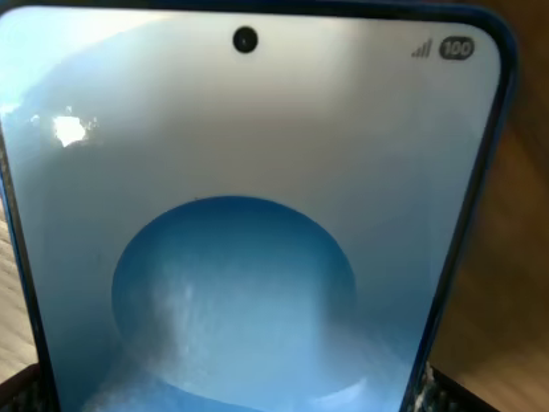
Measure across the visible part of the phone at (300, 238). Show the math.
Physical size ≈ 7.9 cm
Opposite edges: (12, 238), (463, 238)
Size in the image = 463 - 12 = 451 px
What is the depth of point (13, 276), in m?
0.086
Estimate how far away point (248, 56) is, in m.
0.063
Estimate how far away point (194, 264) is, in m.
0.076
